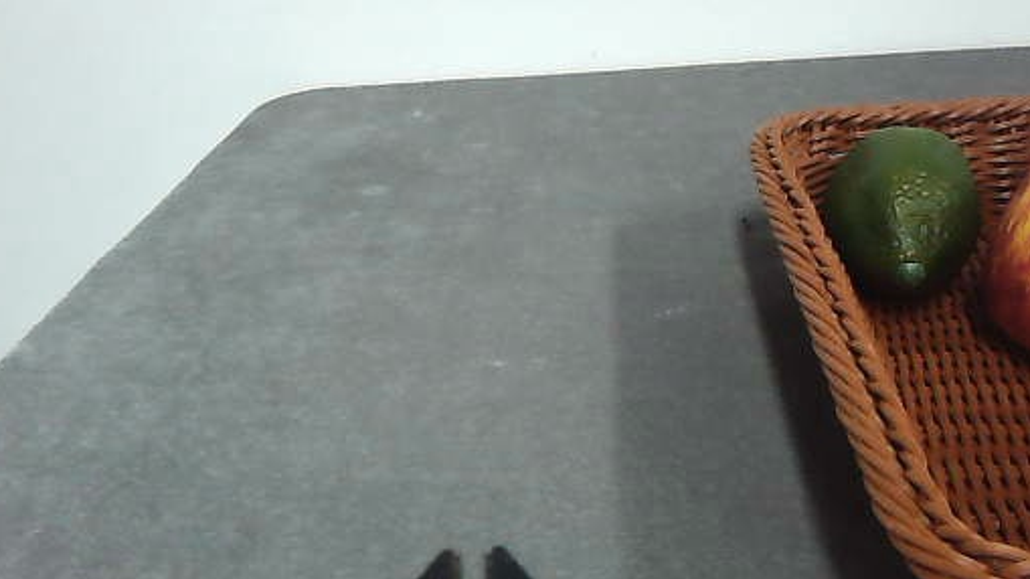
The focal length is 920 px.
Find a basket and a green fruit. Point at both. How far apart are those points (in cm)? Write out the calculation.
Basket: pixel (974, 434), depth: about 29.8 cm
Green fruit: pixel (901, 207), depth: about 34.1 cm
Gap in the image plane: about 8.0 cm
Depth gap = 34.1 - 29.8 = 4.3 cm
Total distance = sqrt(gap in the image plane^2 + depth gap^2) = sqrt(8.0^2 + 4.3^2) = 9.1 cm
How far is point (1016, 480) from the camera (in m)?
0.280
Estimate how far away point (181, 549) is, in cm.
30.1
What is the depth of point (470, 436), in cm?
33.8
